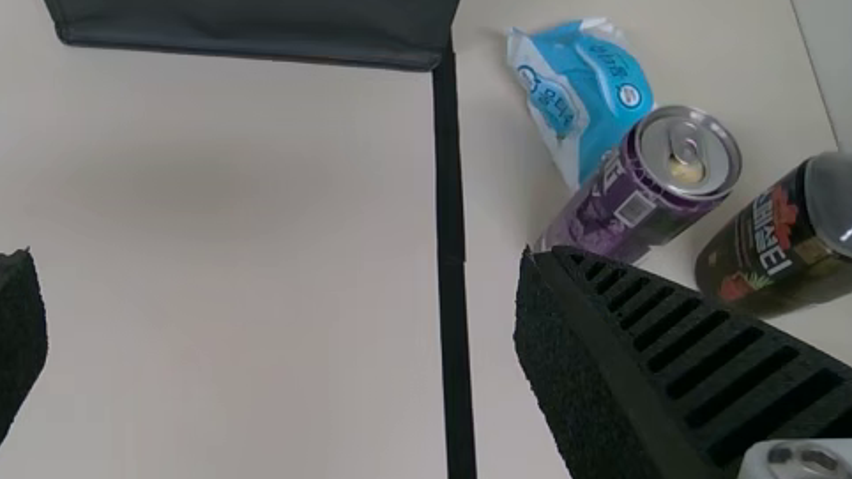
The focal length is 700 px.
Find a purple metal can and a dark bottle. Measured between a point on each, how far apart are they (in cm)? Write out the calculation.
Purple metal can: pixel (672, 170), depth ≈ 33.9 cm
Dark bottle: pixel (813, 237), depth ≈ 37.1 cm
Difference across the image ≈ 9.9 cm
Depth difference = 37.1 − 33.9 = 3.2 cm
Distance = √(difference across the image² + depth difference²) = √(9.9² + 3.2²) = 10.4 cm
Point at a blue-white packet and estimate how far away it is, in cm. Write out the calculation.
Position in the image: (578, 73)
Edge pixels: (533, 114), (637, 62)
Span in the image = √((637 − 533)² + (114 − 62)²) = 116 px
True span ≈ 7.8 cm
Depth = focal length × true span ÷ span in the image = 700 × 7.8 ÷ 116 = 47.1 cm
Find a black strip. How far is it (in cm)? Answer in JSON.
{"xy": [448, 161], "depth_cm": 50.1}
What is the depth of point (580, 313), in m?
0.092
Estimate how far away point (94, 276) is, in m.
0.445
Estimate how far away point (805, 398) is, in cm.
7.4
